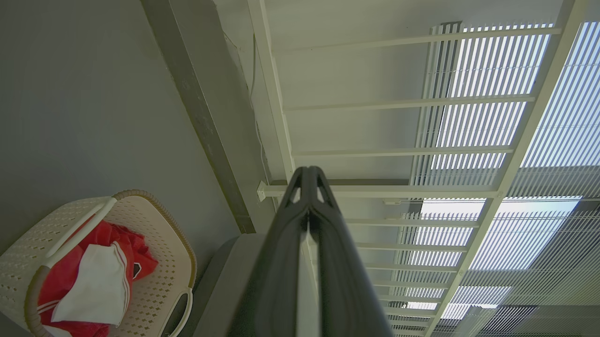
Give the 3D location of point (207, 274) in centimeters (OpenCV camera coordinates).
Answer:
(-27.4, 34.2, 68.2)

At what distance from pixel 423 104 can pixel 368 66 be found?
28.9 centimetres

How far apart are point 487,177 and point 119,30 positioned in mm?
1298

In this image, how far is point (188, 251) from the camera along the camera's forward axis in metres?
0.487

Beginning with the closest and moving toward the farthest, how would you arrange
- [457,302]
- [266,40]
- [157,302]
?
1. [157,302]
2. [266,40]
3. [457,302]

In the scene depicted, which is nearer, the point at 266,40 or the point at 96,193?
the point at 96,193

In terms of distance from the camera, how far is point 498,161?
87.9cm

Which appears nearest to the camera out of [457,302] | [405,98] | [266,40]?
[266,40]

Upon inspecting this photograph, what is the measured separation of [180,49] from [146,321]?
61.6 centimetres

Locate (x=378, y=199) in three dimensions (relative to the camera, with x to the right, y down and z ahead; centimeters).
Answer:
(38.0, 18.3, 109.4)

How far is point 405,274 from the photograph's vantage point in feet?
4.165

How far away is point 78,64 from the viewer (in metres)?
0.396

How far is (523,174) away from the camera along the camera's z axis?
3.193 feet

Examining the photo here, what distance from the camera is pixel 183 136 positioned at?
0.669 metres

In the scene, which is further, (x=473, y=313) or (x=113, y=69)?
(x=473, y=313)

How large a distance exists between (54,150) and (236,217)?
0.654m

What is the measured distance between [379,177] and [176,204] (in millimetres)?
811

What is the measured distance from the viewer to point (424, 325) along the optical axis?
1470 millimetres

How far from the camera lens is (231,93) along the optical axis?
80.9 cm

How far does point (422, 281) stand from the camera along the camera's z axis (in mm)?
1275

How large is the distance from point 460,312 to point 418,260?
0.824 m

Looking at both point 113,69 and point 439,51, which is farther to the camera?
point 439,51

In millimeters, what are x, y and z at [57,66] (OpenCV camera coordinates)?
(-407, -160, 364)
